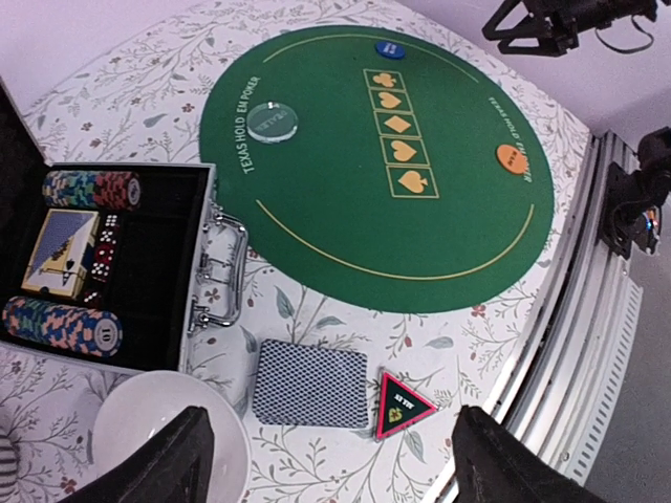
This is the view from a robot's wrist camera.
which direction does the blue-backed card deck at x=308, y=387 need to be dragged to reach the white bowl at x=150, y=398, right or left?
Left.
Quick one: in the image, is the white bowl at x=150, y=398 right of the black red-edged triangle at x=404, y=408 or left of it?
Left.
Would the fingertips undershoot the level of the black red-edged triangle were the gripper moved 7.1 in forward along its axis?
No.
